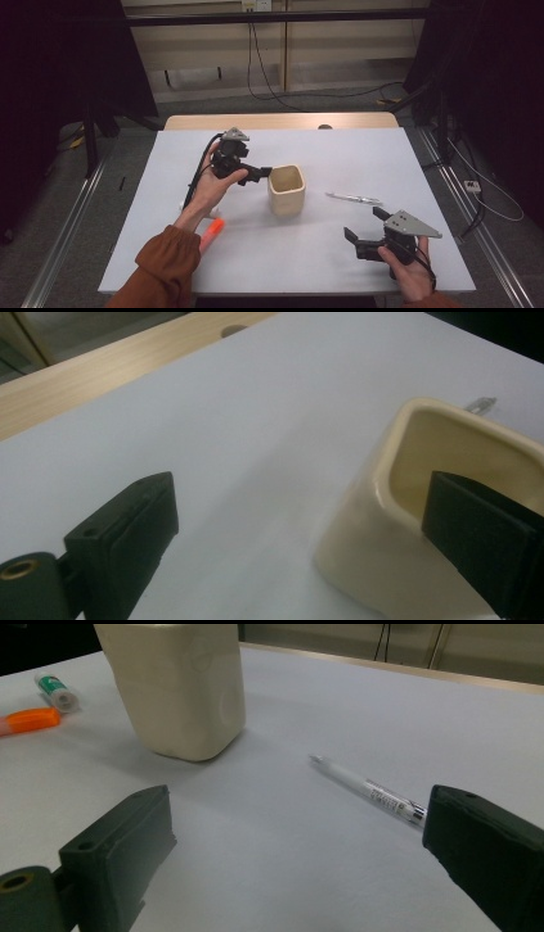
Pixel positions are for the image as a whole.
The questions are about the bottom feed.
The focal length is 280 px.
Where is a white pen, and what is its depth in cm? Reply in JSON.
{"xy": [368, 789], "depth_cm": 19.4}
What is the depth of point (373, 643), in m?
1.320
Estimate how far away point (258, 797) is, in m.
0.201
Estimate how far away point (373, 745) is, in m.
0.247
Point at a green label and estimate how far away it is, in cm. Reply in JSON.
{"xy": [56, 690], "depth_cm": 31.2}
